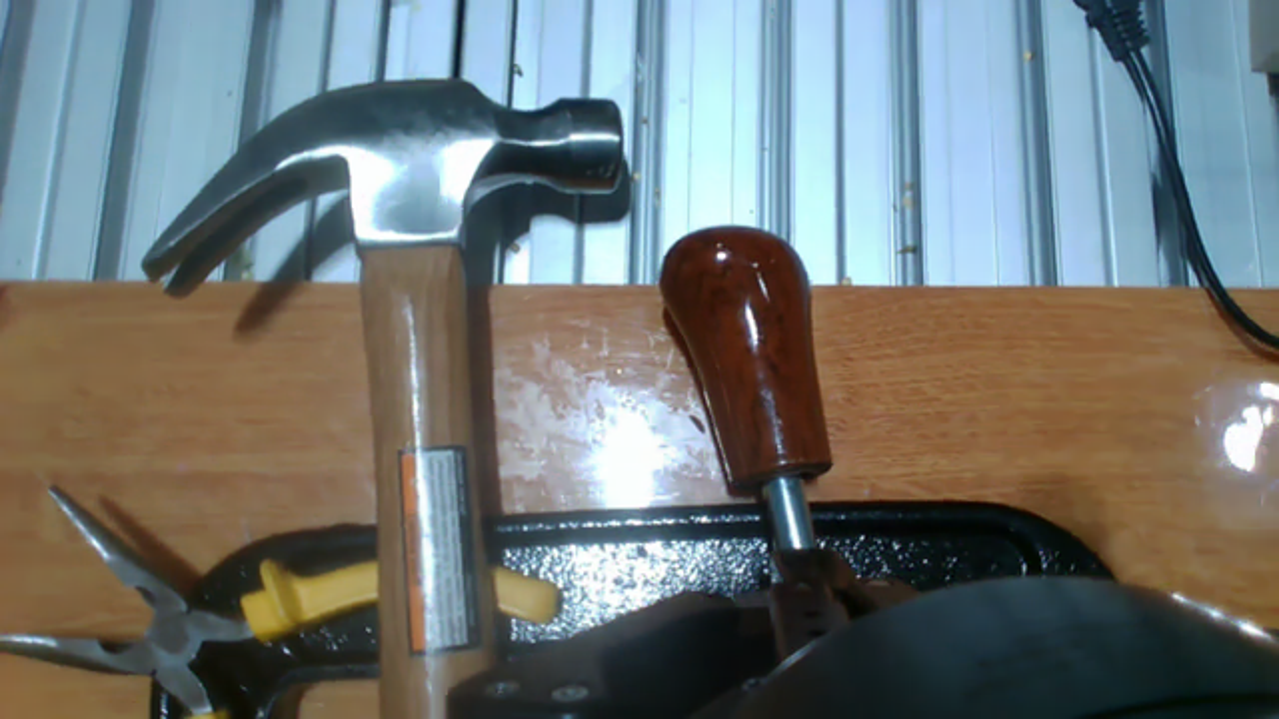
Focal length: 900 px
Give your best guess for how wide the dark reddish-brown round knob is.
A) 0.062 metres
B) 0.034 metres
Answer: B
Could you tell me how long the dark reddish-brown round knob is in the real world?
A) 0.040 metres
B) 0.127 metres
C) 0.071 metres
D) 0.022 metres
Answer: C
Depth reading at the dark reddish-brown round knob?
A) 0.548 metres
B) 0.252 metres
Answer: B
